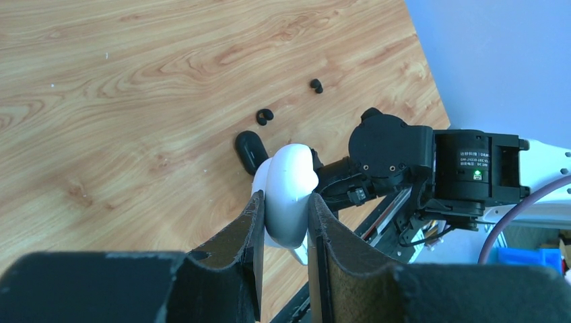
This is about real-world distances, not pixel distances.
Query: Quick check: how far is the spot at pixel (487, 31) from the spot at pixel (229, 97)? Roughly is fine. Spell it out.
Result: sixty-three centimetres
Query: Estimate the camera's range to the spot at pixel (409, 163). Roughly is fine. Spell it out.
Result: twenty-three centimetres
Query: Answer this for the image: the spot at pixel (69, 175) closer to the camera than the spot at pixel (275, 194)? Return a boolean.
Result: false
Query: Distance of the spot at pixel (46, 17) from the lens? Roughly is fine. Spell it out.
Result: thirty centimetres
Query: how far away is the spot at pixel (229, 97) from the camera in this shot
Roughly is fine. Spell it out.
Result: forty-two centimetres
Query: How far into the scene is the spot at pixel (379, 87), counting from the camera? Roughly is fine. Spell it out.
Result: sixty-two centimetres
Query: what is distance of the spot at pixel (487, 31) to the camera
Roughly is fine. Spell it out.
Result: sixty-six centimetres
